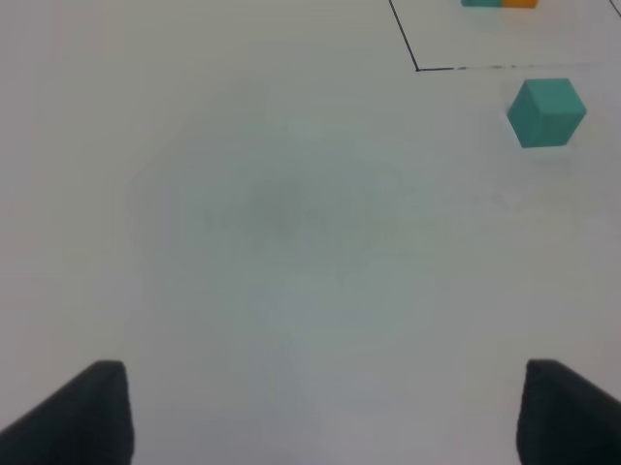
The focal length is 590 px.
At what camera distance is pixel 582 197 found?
0.471 metres

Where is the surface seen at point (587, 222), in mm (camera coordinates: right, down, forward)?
(209, -11, 456)

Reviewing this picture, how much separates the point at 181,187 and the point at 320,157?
4.34 inches

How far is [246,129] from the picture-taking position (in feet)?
1.555

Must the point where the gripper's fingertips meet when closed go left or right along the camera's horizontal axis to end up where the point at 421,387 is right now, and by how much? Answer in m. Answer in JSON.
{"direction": "right", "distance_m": 0.062}

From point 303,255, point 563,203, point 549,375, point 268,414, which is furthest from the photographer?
point 563,203

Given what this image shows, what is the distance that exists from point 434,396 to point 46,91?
0.374 m

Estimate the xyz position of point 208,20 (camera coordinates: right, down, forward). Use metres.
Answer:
(-0.099, -0.200, 0.548)

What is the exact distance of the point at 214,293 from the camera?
0.384 m

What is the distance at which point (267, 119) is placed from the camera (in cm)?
48.3

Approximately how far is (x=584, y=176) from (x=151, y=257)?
1.136 feet

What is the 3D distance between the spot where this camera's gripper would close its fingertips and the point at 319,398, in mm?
236

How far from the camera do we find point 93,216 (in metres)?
0.409

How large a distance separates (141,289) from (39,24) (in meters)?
0.290

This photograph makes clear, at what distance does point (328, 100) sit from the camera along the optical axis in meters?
0.505

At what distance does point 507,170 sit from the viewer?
479 mm

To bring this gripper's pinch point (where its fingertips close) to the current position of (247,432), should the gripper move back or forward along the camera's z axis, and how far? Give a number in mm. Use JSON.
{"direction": "forward", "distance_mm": 210}

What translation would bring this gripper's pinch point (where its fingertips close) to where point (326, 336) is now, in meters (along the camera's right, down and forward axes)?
(0.004, 0.034, 0.251)

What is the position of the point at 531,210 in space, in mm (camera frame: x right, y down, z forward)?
(166, -20, 456)

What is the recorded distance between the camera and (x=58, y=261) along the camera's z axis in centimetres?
38.5

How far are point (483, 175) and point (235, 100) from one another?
212 millimetres

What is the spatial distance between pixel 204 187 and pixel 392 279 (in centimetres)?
15.3

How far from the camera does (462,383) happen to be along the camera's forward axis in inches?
14.42

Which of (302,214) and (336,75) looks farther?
(336,75)

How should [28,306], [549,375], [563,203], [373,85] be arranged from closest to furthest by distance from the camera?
[549,375] < [28,306] < [563,203] < [373,85]

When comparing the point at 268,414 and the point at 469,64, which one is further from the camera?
the point at 469,64

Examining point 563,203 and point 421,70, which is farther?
point 421,70
